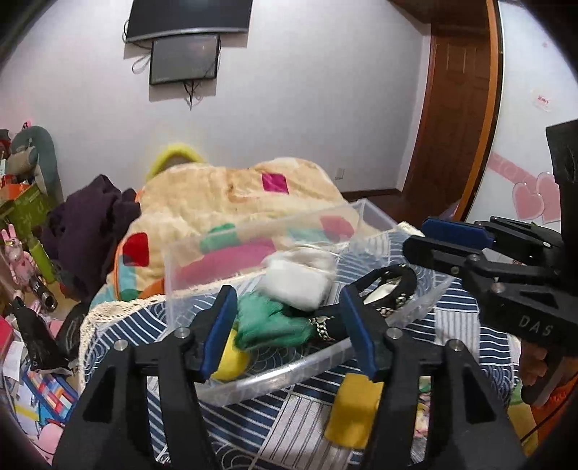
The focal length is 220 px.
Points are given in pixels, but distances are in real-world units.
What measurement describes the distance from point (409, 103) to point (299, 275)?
2.297 m

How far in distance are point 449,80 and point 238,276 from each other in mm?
2326

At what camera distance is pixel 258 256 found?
26.0 centimetres

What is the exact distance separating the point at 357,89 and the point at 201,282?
1.781 meters

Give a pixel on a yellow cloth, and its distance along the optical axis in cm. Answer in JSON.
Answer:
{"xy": [354, 412], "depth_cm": 12.1}

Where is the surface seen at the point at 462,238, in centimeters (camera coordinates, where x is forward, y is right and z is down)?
(12.4, 12.5, 0.3)

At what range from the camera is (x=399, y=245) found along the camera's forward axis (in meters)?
0.240

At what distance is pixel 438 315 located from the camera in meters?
0.223

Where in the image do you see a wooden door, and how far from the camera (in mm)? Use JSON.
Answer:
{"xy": [455, 108], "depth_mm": 1317}

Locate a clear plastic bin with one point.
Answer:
(253, 387)

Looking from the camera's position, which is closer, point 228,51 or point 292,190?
point 292,190

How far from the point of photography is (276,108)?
1.300 meters

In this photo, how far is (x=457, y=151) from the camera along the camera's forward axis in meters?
1.445

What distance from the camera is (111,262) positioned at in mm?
421

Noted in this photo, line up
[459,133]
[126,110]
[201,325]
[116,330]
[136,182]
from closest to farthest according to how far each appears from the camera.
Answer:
[201,325]
[116,330]
[126,110]
[136,182]
[459,133]

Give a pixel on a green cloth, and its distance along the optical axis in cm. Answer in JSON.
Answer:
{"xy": [269, 322], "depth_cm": 16.5}

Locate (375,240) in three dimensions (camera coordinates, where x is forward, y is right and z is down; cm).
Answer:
(28.2, 11.5, 0.9)

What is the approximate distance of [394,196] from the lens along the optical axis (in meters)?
2.217

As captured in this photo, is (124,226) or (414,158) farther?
(414,158)

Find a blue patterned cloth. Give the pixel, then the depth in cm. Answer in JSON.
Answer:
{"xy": [289, 423], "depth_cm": 13.9}

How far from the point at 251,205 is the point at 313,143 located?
1.180m

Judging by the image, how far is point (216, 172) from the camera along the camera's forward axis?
662mm

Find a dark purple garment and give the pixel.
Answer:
(90, 223)
